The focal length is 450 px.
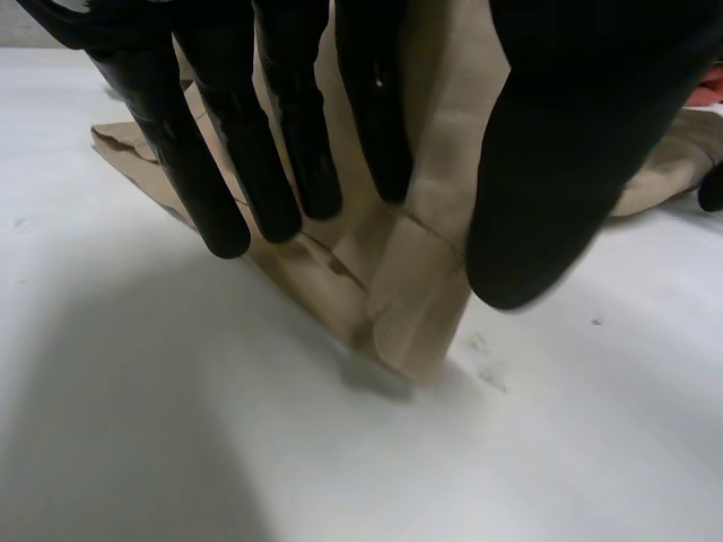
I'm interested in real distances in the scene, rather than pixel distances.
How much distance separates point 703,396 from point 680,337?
0.140ft

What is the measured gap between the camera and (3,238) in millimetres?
223

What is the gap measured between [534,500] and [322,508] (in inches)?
3.01

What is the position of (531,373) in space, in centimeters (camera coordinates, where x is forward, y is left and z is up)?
(20.6, -7.9, -4.6)

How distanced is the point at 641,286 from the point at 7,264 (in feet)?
1.16

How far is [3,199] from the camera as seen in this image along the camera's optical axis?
251 millimetres

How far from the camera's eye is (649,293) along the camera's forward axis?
0.27 m

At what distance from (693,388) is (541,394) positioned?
0.281 feet

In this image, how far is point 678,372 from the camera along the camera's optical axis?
22.5cm

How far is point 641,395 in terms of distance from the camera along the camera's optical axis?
0.21 meters

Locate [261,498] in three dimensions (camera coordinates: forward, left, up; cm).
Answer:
(14.6, 3.4, -7.4)

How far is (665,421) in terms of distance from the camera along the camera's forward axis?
0.649 feet

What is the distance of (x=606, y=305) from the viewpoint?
0.26 m

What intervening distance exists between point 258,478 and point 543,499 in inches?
4.04

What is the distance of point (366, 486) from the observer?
15.4cm

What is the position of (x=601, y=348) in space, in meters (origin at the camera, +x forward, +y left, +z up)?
(0.228, -0.124, -0.038)

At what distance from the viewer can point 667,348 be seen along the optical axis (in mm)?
238
